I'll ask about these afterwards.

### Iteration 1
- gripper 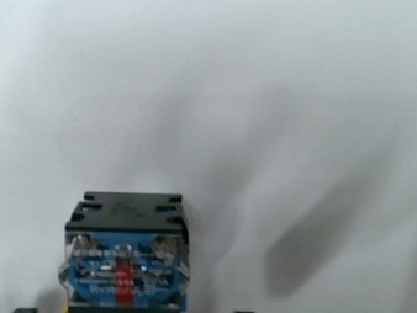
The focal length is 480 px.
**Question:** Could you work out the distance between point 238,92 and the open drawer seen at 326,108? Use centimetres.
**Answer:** Approximately 2.8 cm.


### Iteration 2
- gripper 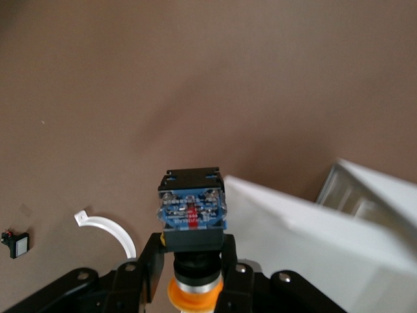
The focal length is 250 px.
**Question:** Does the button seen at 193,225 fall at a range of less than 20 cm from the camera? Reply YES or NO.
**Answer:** YES

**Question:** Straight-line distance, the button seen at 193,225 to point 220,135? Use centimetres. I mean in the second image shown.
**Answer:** Roughly 31.4 cm.


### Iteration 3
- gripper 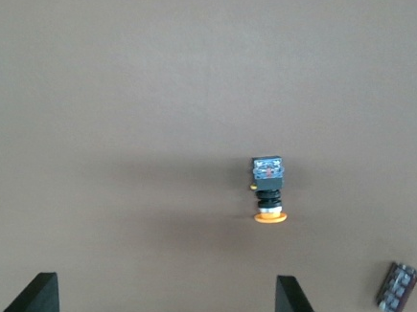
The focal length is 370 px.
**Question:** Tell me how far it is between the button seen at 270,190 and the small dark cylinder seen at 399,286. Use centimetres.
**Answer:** Roughly 20.1 cm in a straight line.

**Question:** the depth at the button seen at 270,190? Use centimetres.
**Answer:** Depth: 45.8 cm.

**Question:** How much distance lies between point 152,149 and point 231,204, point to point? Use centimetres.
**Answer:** Just about 12.4 cm.

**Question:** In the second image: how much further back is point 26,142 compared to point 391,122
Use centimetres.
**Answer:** It's 13.0 cm farther away.

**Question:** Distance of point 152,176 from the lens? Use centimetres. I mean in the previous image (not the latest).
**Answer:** I'd estimate 48.0 cm.

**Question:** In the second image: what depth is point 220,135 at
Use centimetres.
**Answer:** Roughly 43.6 cm from the viewpoint.

